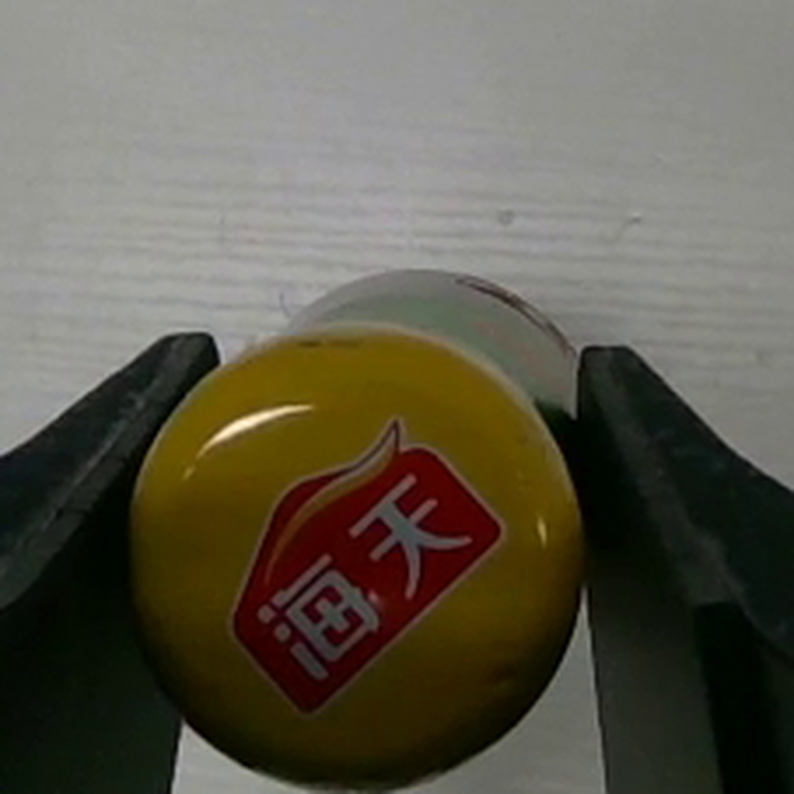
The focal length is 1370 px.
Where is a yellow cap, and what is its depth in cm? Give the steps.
Location: (358, 554)
Edges: (130, 545), (581, 526)
Span in the image = sqrt((581 - 130)^2 + (545 - 526)^2) = 451 px
Real span ≈ 3.3 cm
Distance from the camera = focal length * real span / span in the image = 1370 * 3.3 / 451 = 10.0 cm
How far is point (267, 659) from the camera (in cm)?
9.6
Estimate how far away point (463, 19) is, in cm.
28.9
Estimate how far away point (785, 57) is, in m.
0.29
